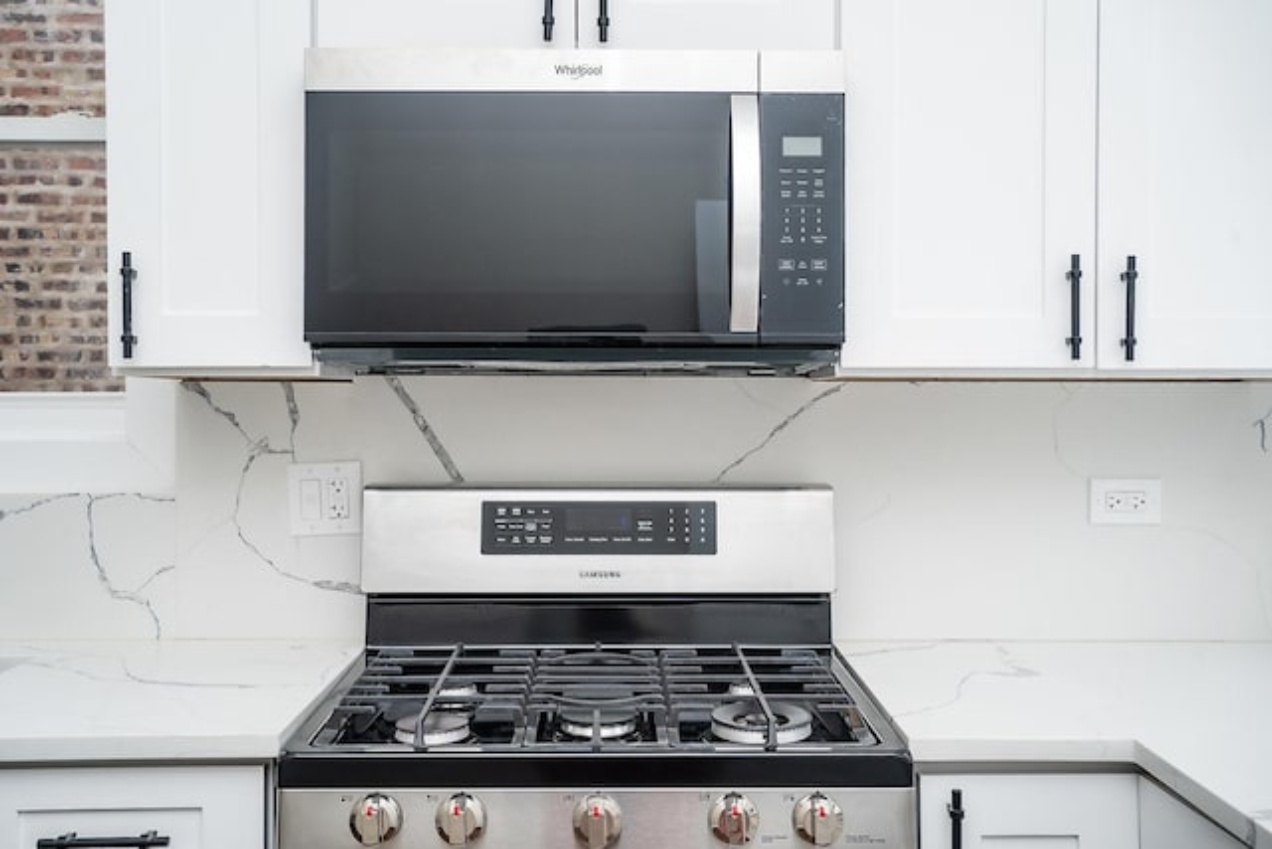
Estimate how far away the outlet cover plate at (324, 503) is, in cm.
183.6
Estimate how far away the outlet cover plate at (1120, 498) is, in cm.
184.2
